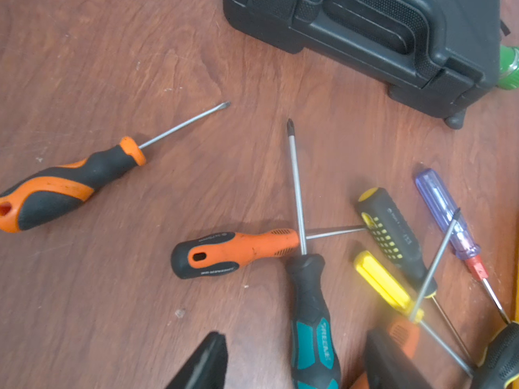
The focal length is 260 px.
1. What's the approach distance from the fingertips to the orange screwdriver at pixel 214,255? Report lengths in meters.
approximately 0.068 m
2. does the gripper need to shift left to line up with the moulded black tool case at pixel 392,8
nope
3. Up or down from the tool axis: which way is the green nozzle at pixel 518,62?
up
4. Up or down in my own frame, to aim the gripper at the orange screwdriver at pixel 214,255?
down
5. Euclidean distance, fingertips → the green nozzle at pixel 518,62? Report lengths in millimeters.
approximately 341 mm
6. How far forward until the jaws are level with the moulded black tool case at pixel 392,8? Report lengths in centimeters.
approximately 19.3 cm
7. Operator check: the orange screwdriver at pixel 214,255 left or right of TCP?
left
